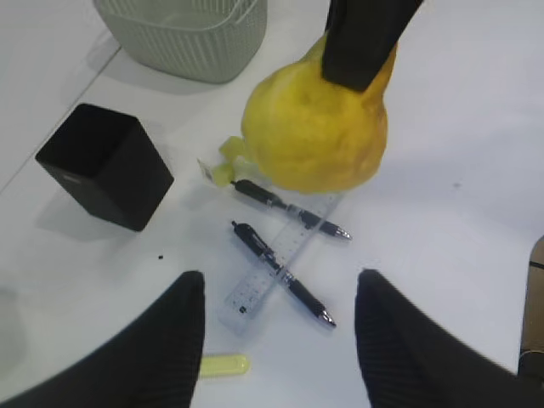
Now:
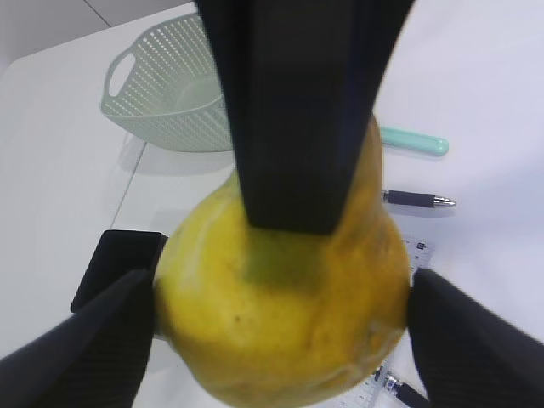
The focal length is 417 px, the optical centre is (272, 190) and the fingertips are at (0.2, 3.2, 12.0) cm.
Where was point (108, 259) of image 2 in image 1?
[82, 127]
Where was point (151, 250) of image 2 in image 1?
[126, 128]
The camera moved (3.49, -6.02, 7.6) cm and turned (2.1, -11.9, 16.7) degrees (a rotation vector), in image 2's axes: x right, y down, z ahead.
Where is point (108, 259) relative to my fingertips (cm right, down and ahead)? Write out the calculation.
Same point in image 1: (82, 127)
Lens distortion: small
Corrected for the turn = (82, 127) rotated by (-2.1, 11.9, -16.7) degrees = (171, 187)
Disparity in y = 187 − 259 = -72 px
Pixels from centre = 187 − 190 = -3 px
Depth = (focal length × move down − pixels from centre × move ahead) / disparity = (417 × (-6.02) − (-3) × 7.6) / (-72) = (-2510.34 − (-22.8)) / (-72) = -2487.54 / (-72) = 34.5 cm
Right of the camera = (x − centre x) × depth / focal length = (108 − 272) × 34.5 / 417 = -13.6 cm
Down from the camera = (y − centre y) × depth / focal length = (259 − 190) × 34.5 / 417 = 5.7 cm
From the fingertips = (right, down, depth) − fingertips = (-13.6, 5.7, 34.5) − (0.2, 3.2, 12.0) = (-13.8, 2.5, 22.5) cm
Would closing now pinch that exact spot? no
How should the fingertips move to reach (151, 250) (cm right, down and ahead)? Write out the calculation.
Same point in image 1: (126, 128)
Lens distortion: small
Corrected for the turn = (126, 128) rotated by (-2.1, 11.9, -16.7) degrees = (208, 176)
Disparity in y = 176 − 250 = -74 px
Pixels from centre = 176 − 190 = -14 px
Depth = (focal length × move down − pixels from centre × move ahead) / disparity = (417 × (-6.02) − (-14) × 7.6) / (-74) = (-2510.34 − (-106.4)) / (-74) = -2403.94 / (-74) = 32.5 cm
Right of the camera = (x − centre x) × depth / focal length = (151 − 272) × 32.5 / 417 = -9.4 cm
Down from the camera = (y − centre y) × depth / focal length = (250 − 190) × 32.5 / 417 = 4.7 cm
From the fingertips = (right, down, depth) − fingertips = (-9.4, 4.7, 32.5) − (0.2, 3.2, 12.0) = (-9.6, 1.5, 20.5) cm
Would closing now pinch that exact spot? no
